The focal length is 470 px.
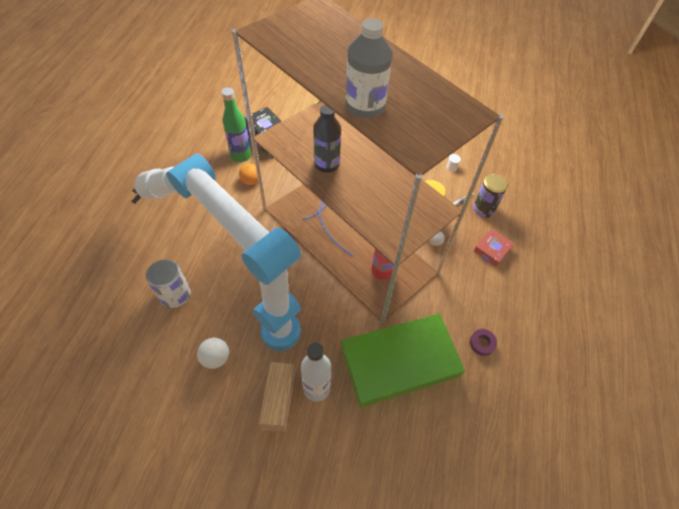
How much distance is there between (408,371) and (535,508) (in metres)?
0.373

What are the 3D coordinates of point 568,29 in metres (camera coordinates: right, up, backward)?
(0.939, 0.922, -1.881)

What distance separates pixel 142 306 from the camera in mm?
1170

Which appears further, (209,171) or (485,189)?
(485,189)

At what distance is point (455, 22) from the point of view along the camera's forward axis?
187.1 centimetres

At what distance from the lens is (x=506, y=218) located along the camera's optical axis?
134.5 centimetres

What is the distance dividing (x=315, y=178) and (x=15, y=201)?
0.853m

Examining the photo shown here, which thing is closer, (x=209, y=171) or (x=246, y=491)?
(x=246, y=491)

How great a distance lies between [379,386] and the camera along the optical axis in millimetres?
1032

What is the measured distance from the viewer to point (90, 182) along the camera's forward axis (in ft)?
4.494

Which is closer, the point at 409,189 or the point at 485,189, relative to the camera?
the point at 409,189

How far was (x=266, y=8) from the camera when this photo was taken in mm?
1863

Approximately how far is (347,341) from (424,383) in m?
0.197

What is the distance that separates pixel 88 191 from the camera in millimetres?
1352

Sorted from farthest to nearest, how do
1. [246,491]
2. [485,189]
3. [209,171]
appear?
[485,189] → [209,171] → [246,491]

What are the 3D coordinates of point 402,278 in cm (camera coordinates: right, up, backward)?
(16.5, -6.2, -122.2)

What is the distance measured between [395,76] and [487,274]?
0.624 metres

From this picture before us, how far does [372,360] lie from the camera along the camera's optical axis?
1064 millimetres

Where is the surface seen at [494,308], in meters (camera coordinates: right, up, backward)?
(0.398, -0.139, -1.188)

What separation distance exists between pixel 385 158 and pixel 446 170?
417mm

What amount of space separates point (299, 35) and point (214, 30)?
104.7 centimetres

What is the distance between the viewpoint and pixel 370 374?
3.432 ft

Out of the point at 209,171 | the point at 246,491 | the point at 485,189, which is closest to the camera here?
the point at 246,491
